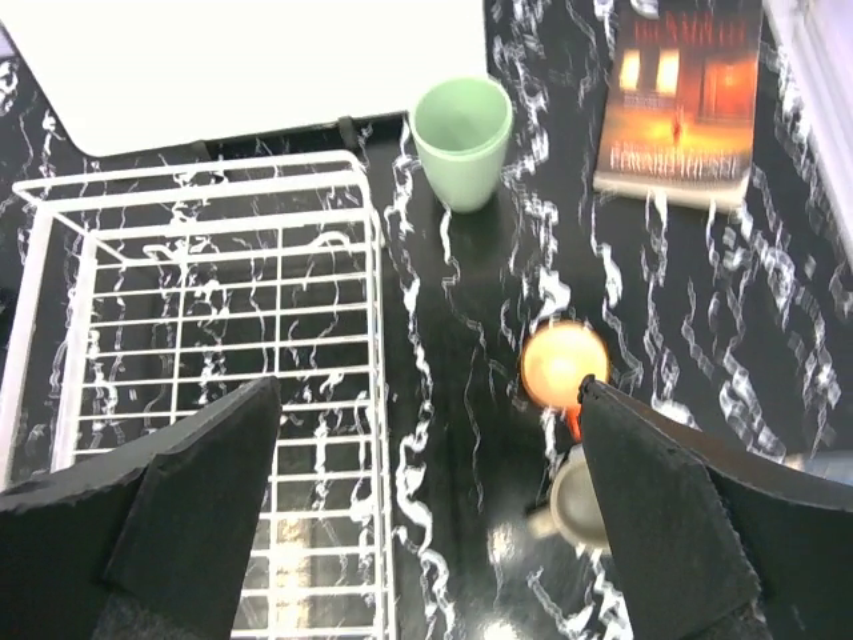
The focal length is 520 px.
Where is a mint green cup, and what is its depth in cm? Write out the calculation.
Pixel: (461, 123)
Opposite edges: (450, 78), (485, 203)
Size in the image = √((485 - 450)² + (203 - 78)²) = 130 px
Actual size ≈ 10.8 cm
Depth = focal length × actual size / size in the image = 520 × 10.8 / 130 = 43.2 cm
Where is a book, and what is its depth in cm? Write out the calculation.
Pixel: (680, 100)
Opposite edges: (608, 85), (754, 108)
Size in the image = √((754 - 608)² + (108 - 85)²) = 148 px
Actual size ≈ 13.0 cm
Depth = focal length × actual size / size in the image = 520 × 13.0 / 148 = 45.7 cm
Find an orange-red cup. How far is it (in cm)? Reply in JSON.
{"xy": [560, 360], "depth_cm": 38.7}
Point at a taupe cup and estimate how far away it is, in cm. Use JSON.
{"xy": [576, 503], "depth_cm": 39.4}
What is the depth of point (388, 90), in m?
0.488
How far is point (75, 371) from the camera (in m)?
0.422
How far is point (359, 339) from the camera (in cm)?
46.2
